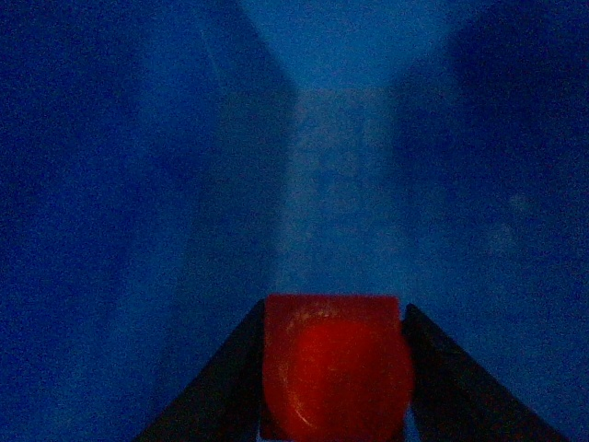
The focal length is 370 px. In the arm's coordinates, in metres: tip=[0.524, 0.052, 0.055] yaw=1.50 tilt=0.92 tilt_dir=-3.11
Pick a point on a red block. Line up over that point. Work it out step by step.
Red block: pixel (338, 370)
Where the gripper would land: (333, 310)
Error right in the picture: about 0.002 m
Error up in the picture: about -0.016 m
Picture right, in the arm's axes = (cos(yaw), sin(yaw)) = (cos(1.50), sin(1.50)) = (0.071, 0.997)
Picture up, in the arm's axes = (-sin(yaw), cos(yaw)) = (-0.997, 0.071)
Move = error right * picture right + error up * picture up = 0.002 * (0.071, 0.997) + (-0.016) * (-0.997, 0.071) = (0.016, 0.001) m
Target = tip + move = (0.524, 0.052) + (0.016, 0.001) = (0.540, 0.053) m
Length of the move = sqrt(0.016^2 + 0.001^2) = 0.016 m
Lined up before the move (within 0.02 m)? 0.016 < 0.02, so yes
